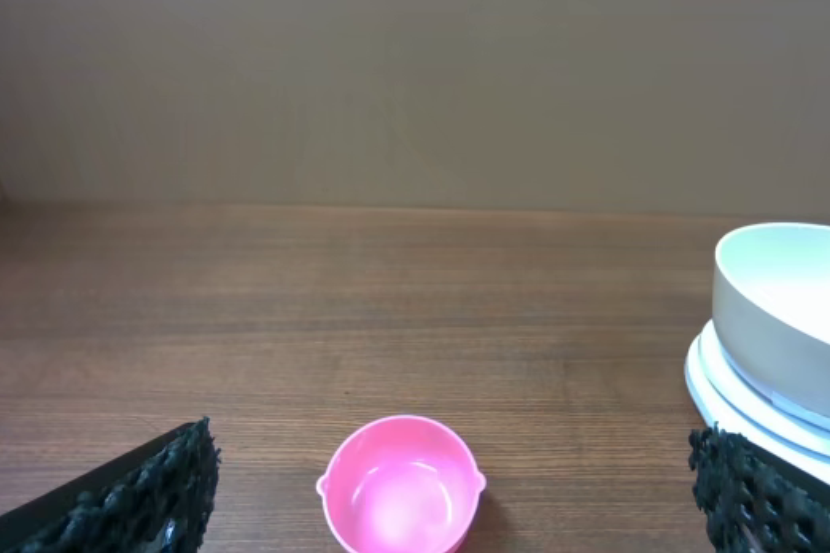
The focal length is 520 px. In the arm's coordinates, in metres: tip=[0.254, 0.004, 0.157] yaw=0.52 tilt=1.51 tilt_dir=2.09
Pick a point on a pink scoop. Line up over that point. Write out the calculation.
Pink scoop: pixel (401, 483)
Where the gripper would land: below the image
Gap right in the image ≈ -0.032 m
Gap up in the image ≈ 0.119 m
Image right, in the arm's axes = (cos(yaw), sin(yaw)) = (cos(0.52), sin(0.52)) = (0.868, 0.497)
Image up, in the arm's axes = (-sin(yaw), cos(yaw)) = (-0.497, 0.868)
Move = gap right · image right + gap up · image up = -0.032 · (0.868, 0.497) + 0.119 · (-0.497, 0.868) = (-0.087, 0.087) m
Target = tip + move = (0.254, 0.004) + (-0.087, 0.087) = (0.167, 0.091) m
Distance to move = √((-0.087)² + 0.087²) = 0.123 m
Lined up to begin with (within 0.02 m)? 0.123 ≥ 0.02, so no
